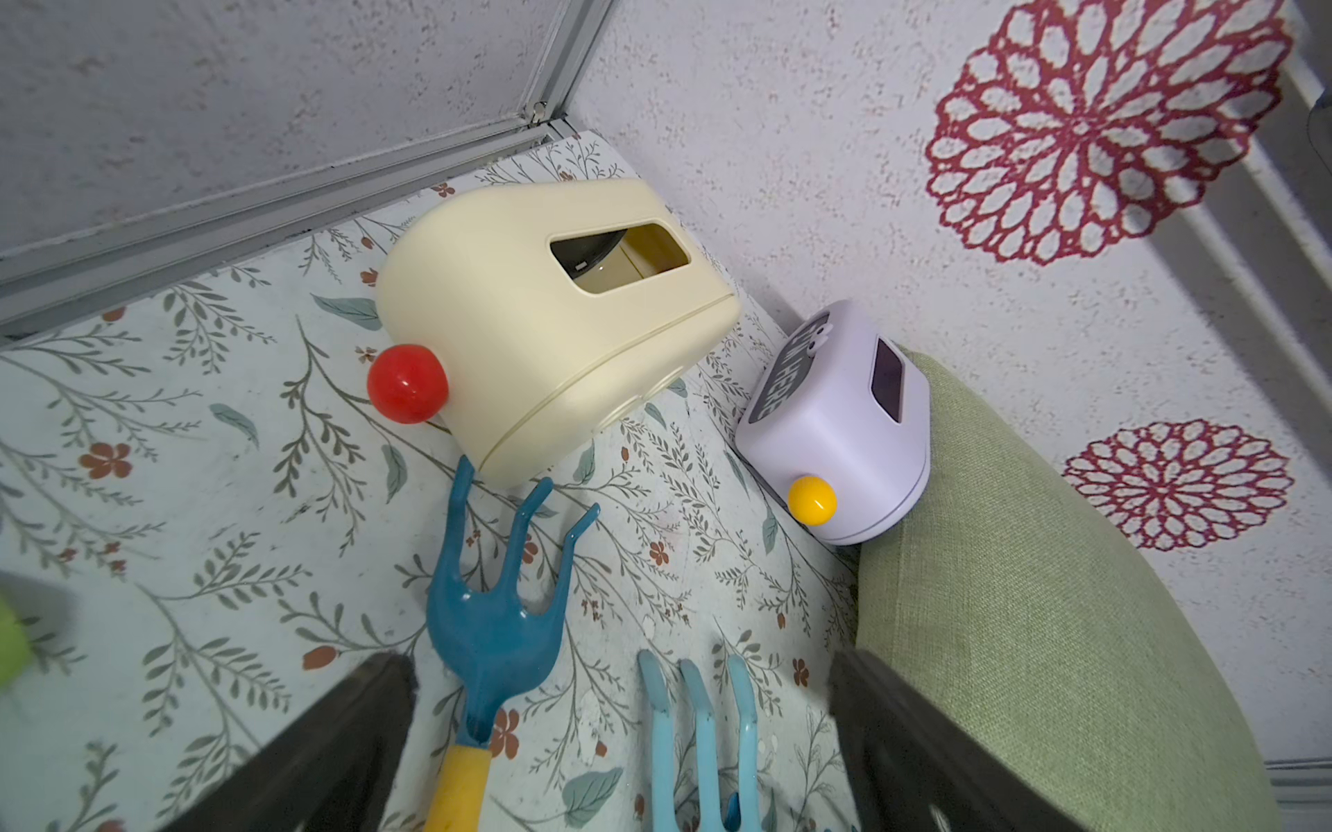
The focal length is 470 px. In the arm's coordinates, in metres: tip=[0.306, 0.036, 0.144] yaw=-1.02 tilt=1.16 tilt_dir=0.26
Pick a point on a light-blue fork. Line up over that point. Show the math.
Light-blue fork: pixel (698, 721)
Going straight down, the gripper lands at: (460, 713)
Offset right in the image ≈ 0.121 m
Offset up in the image ≈ 0.000 m
Image right, in the arm's axes = (cos(yaw), sin(yaw)) = (cos(-1.02), sin(-1.02)) = (0.523, -0.852)
Image up, in the arm's axes = (-sin(yaw), cos(yaw)) = (0.852, 0.523)
Move = offset right × image right + offset up × image up = 0.121 × (0.523, -0.852) + 0.000 × (0.852, 0.523) = (0.063, -0.103) m
Target = tip + move = (0.306, 0.036) + (0.063, -0.103) = (0.369, -0.067) m
Distance to move = √(0.063² + (-0.103)²) = 0.121 m
Lined up to begin with (within 0.02 m)? 0.121 ≥ 0.02, so no
